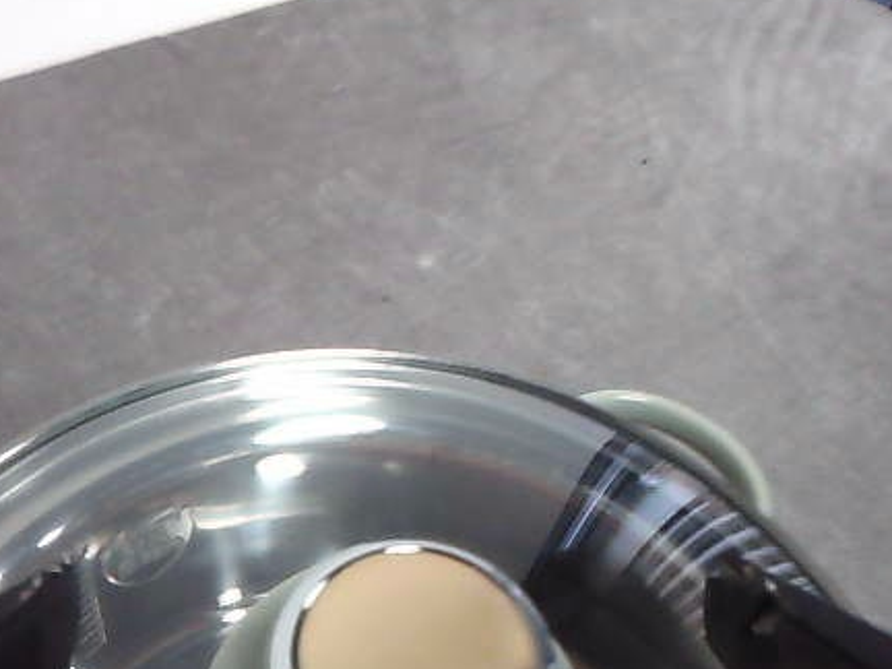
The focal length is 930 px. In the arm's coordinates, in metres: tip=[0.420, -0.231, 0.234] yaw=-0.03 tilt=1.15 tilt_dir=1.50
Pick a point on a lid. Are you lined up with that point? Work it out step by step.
Lid: at (201, 486)
Going straight down, the gripper lands at: (387, 663)
Gap right in the picture: about -0.044 m
Gap up in the picture: about 0.080 m
Picture right, in the arm's axes = (cos(yaw), sin(yaw)) = (cos(-0.03), sin(-0.03)) = (1.000, -0.030)
Picture up, in the arm's axes = (-sin(yaw), cos(yaw)) = (0.030, 1.000)
Move = gap right * picture right + gap up * picture up = -0.044 * (1.000, -0.030) + 0.080 * (0.030, 1.000) = (-0.042, 0.081) m
Target = tip + move = (0.420, -0.231) + (-0.042, 0.081) = (0.378, -0.150) m
Distance to move = sqrt((-0.042)^2 + 0.081^2) = 0.091 m
Lined up (within 0.02 m)? 0.091 >= 0.02, so no
